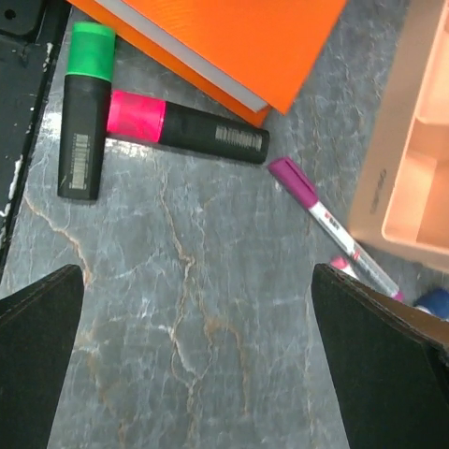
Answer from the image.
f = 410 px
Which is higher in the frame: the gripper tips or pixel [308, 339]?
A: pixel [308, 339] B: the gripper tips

B

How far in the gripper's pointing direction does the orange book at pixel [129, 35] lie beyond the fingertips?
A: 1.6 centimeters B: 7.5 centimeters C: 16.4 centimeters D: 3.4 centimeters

C

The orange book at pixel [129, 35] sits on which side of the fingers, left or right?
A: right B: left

B

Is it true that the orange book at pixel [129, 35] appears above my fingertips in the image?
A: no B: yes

B

